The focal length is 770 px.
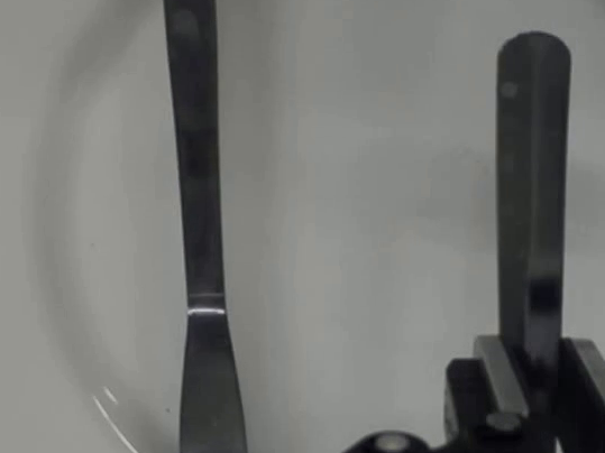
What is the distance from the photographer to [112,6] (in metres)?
0.204

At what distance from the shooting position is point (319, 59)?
0.667ft

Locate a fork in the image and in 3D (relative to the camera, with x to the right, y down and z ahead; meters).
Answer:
(533, 175), at (0.048, -0.011, 0.158)

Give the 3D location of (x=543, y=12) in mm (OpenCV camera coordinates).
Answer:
(62, -54, 196)

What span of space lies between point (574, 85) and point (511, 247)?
2.22 inches

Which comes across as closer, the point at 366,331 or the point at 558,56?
the point at 558,56

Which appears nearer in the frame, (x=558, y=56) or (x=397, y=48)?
(x=558, y=56)

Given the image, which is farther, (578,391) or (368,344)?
(368,344)

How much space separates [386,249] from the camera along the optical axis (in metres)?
0.206

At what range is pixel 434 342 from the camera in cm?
20.6

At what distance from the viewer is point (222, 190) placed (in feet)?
0.683

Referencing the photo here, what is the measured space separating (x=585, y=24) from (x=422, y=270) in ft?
0.249

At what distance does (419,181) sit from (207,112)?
0.186 feet

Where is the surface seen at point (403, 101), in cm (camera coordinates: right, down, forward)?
(2.7, -3.2, 20.2)

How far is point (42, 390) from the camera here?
20.4 centimetres

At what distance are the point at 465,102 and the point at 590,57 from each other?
34 millimetres

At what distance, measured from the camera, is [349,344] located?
0.209m

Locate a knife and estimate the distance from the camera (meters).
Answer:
(198, 162), 0.193 meters

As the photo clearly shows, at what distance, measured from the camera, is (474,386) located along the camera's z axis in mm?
142
